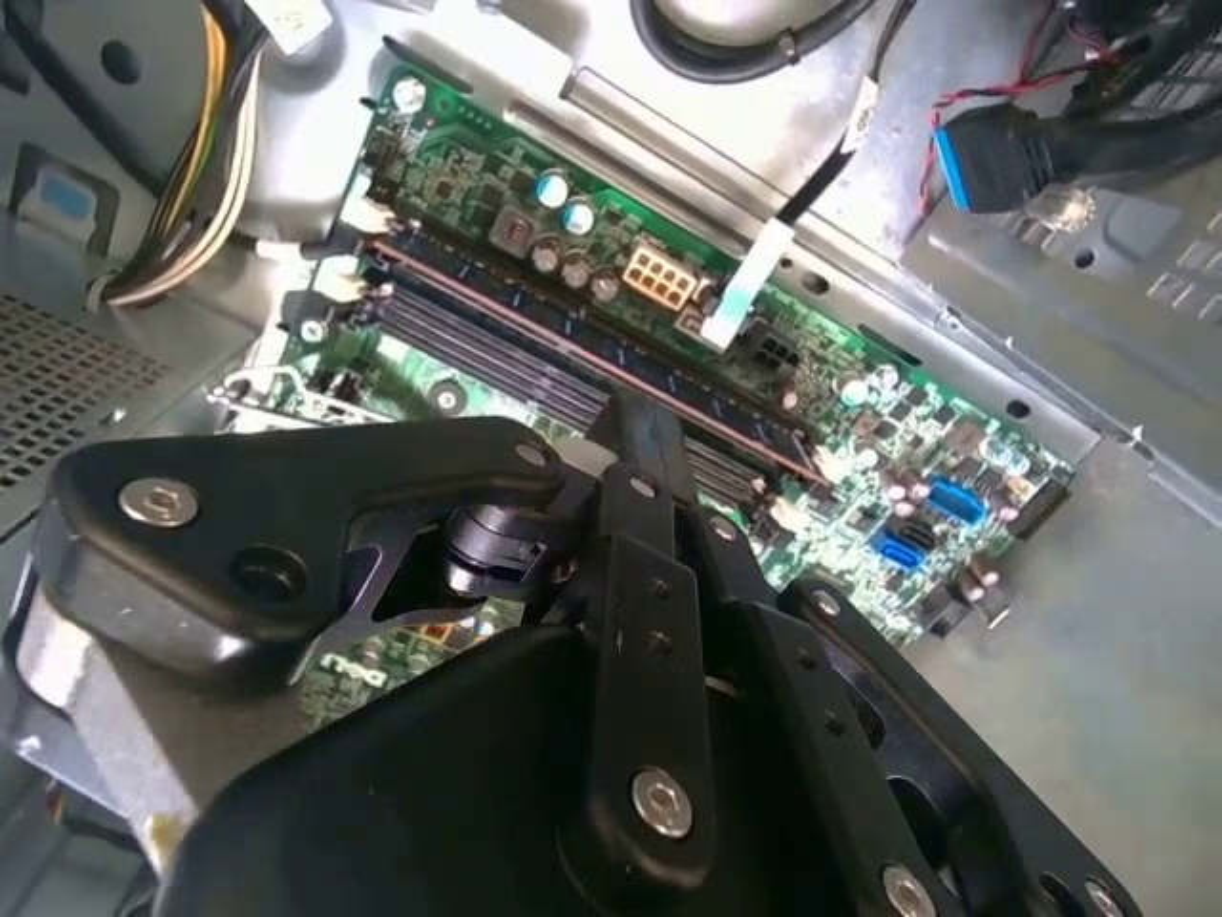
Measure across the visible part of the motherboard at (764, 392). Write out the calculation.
Physical size ≈ 23.4 cm
Edge pixels: (359, 242), (1059, 502)
Size in pixels = √((1059 - 359)² + (502 - 242)²) = 747 px
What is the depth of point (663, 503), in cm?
12.1
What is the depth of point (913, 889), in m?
0.065
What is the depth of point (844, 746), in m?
0.078
